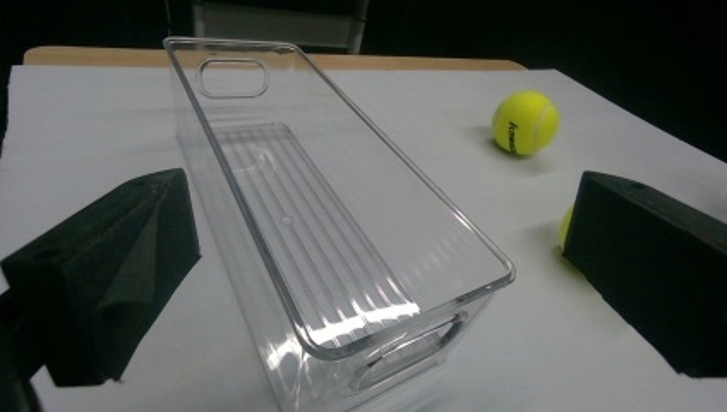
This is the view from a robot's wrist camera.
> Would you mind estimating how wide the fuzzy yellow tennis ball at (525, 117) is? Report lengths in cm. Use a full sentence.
For the fuzzy yellow tennis ball at (525, 117), the width is 6.4 cm.
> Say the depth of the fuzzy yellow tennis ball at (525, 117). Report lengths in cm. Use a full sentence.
The z-distance from the camera to the fuzzy yellow tennis ball at (525, 117) is 37.3 cm.
